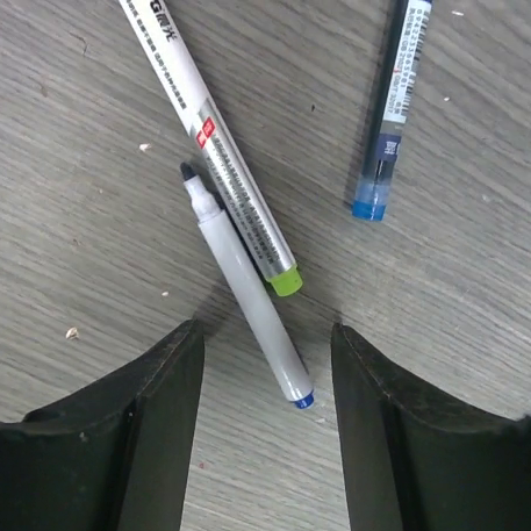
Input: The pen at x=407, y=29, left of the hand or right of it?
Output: right
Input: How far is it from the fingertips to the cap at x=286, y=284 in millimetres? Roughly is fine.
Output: 21
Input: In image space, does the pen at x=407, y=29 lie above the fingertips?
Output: yes
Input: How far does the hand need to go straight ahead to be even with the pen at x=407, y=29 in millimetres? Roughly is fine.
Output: 43
